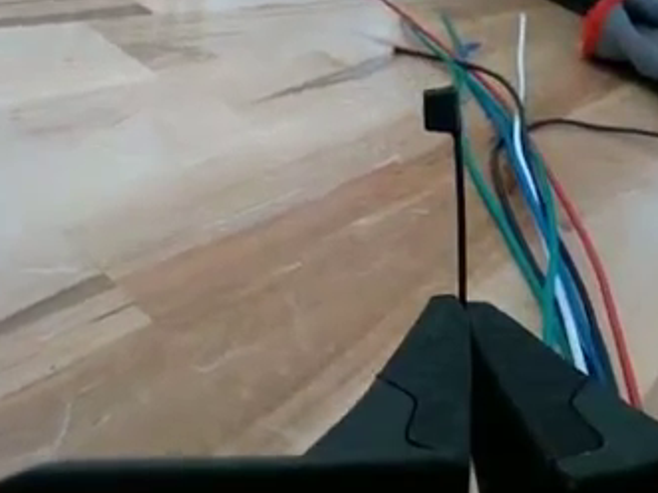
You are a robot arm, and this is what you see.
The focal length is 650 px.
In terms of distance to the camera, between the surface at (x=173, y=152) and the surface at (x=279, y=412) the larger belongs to the surface at (x=173, y=152).
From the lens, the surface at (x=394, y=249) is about 0.179 m away.
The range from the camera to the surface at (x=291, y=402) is 0.131 m.
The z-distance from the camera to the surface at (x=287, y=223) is 0.176 m.
